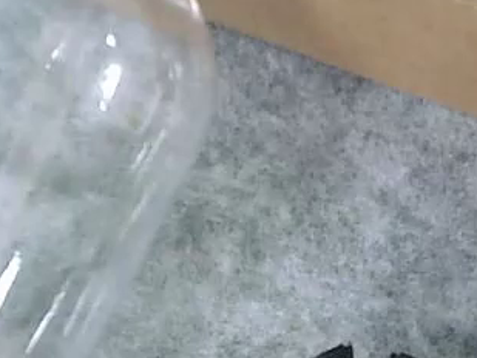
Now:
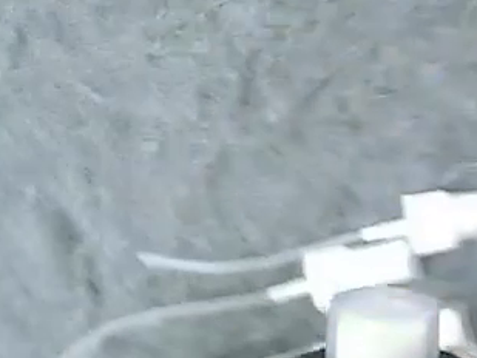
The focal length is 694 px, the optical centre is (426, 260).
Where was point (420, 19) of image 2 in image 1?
out of view
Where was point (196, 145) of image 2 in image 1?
out of view
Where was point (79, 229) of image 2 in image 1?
out of view
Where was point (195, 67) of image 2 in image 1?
out of view
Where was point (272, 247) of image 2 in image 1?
out of view
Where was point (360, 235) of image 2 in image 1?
out of view
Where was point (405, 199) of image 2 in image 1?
out of view
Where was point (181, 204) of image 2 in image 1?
out of view
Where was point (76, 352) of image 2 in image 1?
out of view
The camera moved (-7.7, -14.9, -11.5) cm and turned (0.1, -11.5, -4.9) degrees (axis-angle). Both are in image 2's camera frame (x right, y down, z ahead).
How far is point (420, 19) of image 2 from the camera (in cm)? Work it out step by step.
In image 1: out of view, so can't triangulate
Estimated depth ≈ 33.7 cm
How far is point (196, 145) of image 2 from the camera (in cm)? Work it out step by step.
In image 1: out of view, so can't triangulate
Estimated depth ≈ 33.5 cm
